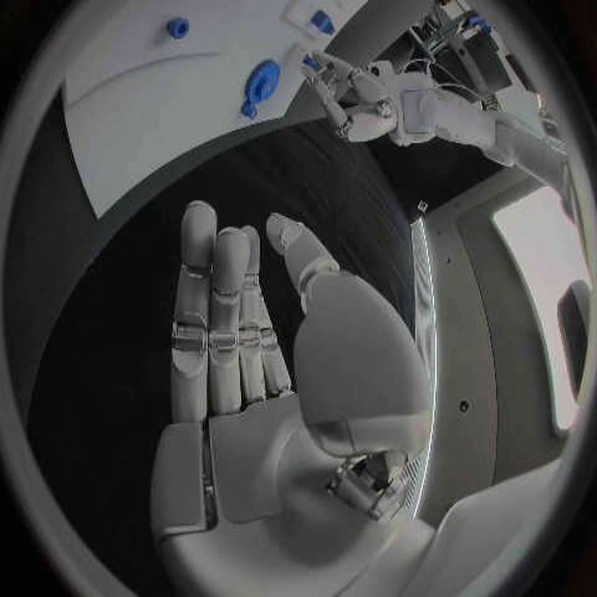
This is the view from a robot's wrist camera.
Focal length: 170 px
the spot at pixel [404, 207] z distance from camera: 2.53m.
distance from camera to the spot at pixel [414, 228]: 2.53m.
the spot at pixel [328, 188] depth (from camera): 1.09m.
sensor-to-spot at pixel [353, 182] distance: 1.38m.
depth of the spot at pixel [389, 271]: 1.46m.
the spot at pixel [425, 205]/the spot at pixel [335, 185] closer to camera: The spot at pixel [335, 185].
